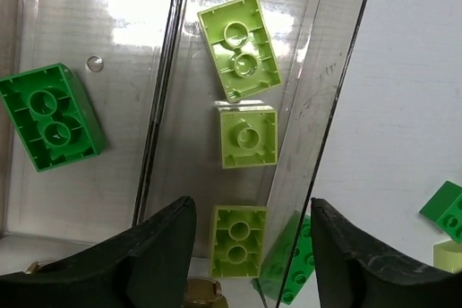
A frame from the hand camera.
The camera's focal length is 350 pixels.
Input: Could you tell me how far to the left or right the yellow-green lego at (453, 256) is from the fingers? Reply in plain English.
Output: The lateral offset of the yellow-green lego at (453, 256) from the gripper fingertips is 5.9in to the right.
Input: Could you tell me how far to the left or right the dark green lego at (453, 208) is from the fingers? Reply in plain English.
Output: The lateral offset of the dark green lego at (453, 208) from the gripper fingertips is 5.4in to the right.
Input: Could you tell me how far to the left or right the green brick at (45, 99) is from the fingers? Reply in plain English.
Output: The lateral offset of the green brick at (45, 99) from the gripper fingertips is 4.1in to the left.
Input: How deep is the green brick at (45, 99) relative to the fingertips, in the gripper's pointing direction? Reply in plain English.
Output: The approach depth from the fingertips to the green brick at (45, 99) is about 2.1in.
Input: what's the forward distance to the yellow-green lego at (453, 256) from the fingertips along the gripper's pointing direction
Reply in plain English.
Output: The approach-axis offset between the TCP and the yellow-green lego at (453, 256) is 1.3in.
